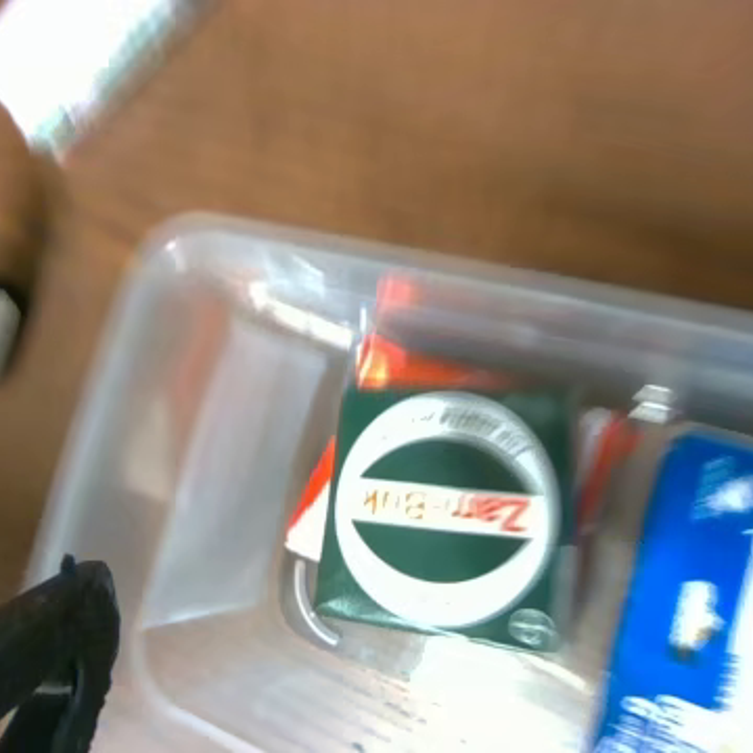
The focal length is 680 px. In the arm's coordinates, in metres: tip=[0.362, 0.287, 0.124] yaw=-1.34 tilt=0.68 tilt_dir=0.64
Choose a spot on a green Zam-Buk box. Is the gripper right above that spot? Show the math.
Green Zam-Buk box: pixel (450, 557)
Going straight down, the gripper lands at: (528, 575)
Offset right in the image ~ -0.019 m
Offset up in the image ~ 0.003 m
Image right, in the arm's axes = (cos(yaw), sin(yaw)) = (cos(-1.34), sin(-1.34)) = (0.229, -0.973)
Image up, in the arm's axes = (-sin(yaw), cos(yaw)) = (0.973, 0.229)
Move = offset right * image right + offset up * image up = -0.019 * (0.229, -0.973) + 0.003 * (0.973, 0.229) = (-0.001, 0.019) m
Target = tip + move = (0.362, 0.287) + (-0.001, 0.019) = (0.361, 0.306) m
Distance to move = sqrt((-0.001)**2 + 0.019**2) = 0.019 m
Lined up (within 0.02 m)? 0.019 < 0.02, so yes
